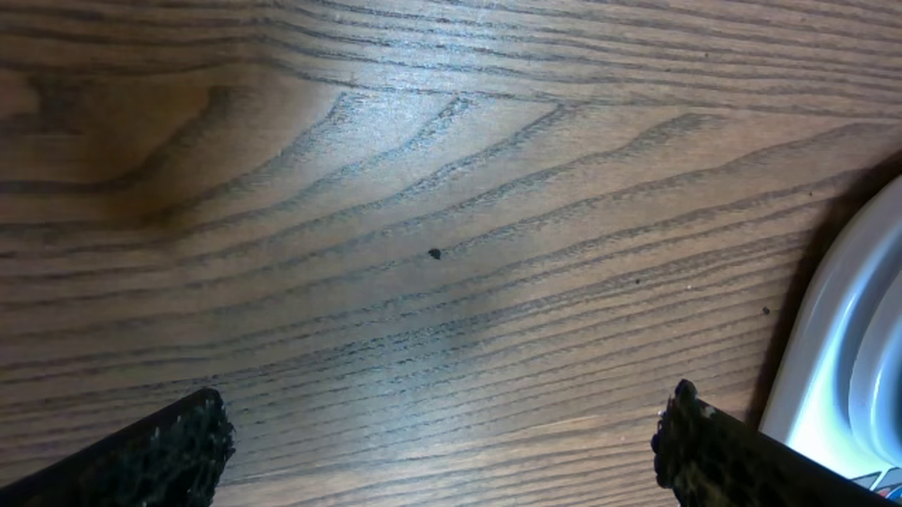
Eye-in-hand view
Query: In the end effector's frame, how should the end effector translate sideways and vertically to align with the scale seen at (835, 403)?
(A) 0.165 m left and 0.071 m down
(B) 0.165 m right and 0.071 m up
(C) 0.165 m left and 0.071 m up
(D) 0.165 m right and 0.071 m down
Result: (D) 0.165 m right and 0.071 m down
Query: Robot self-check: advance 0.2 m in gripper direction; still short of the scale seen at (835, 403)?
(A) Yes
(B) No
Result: (B) No
